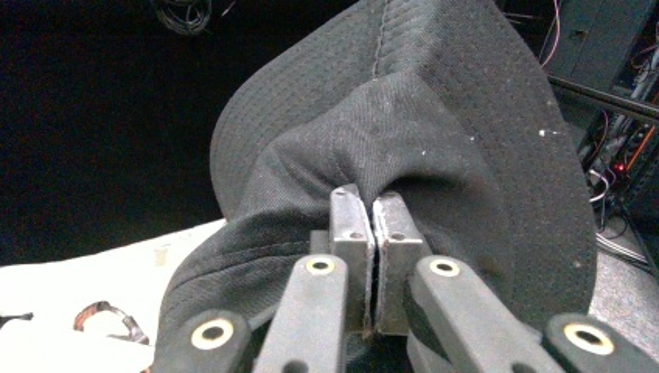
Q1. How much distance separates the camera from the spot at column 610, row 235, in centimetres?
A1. 159.2cm

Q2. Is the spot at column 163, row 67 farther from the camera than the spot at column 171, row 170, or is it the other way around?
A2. the spot at column 171, row 170

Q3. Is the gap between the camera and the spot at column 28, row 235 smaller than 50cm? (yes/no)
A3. no

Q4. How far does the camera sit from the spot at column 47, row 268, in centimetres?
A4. 107.3cm

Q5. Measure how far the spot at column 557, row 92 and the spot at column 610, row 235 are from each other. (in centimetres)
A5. 88.0cm

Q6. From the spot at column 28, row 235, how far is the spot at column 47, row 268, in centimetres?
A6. 11.8cm

